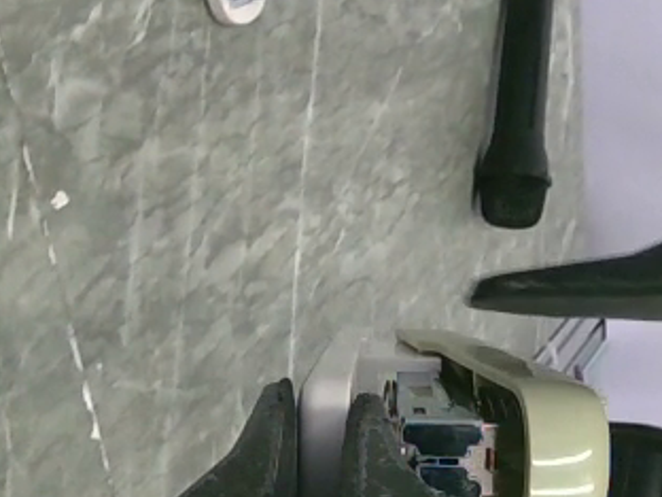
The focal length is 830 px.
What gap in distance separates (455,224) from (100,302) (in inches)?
11.82

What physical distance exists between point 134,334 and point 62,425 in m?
0.04

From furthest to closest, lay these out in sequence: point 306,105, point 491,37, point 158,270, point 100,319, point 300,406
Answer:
point 491,37, point 306,105, point 158,270, point 100,319, point 300,406

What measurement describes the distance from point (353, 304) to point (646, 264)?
1.028ft

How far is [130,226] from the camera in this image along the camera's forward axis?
31.2cm

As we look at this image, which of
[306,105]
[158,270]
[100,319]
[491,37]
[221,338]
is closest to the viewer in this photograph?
[100,319]

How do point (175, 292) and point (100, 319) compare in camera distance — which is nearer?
point (100, 319)

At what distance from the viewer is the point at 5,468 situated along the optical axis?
271 millimetres

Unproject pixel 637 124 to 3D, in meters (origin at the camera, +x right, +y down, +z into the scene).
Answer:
(0.291, -0.117, 0.784)

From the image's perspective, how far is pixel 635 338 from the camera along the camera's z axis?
863mm

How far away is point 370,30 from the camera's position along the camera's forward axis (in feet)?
1.46

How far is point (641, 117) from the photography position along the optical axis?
78.0 centimetres

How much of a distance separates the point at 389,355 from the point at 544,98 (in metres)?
0.45

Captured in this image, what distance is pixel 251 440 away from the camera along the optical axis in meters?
0.11

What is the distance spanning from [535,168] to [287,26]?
225mm

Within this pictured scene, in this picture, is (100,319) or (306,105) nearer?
(100,319)

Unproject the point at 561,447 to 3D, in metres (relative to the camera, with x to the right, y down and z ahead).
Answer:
(0.038, 0.032, 0.132)

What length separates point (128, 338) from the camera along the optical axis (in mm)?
314

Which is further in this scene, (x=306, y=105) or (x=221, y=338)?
(x=306, y=105)

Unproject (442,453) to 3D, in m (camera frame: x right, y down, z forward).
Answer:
(0.018, 0.033, 0.132)

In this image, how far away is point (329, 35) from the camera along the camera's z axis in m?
0.41

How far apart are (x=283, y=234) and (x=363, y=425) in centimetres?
27.5

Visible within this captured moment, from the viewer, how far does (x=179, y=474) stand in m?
0.34
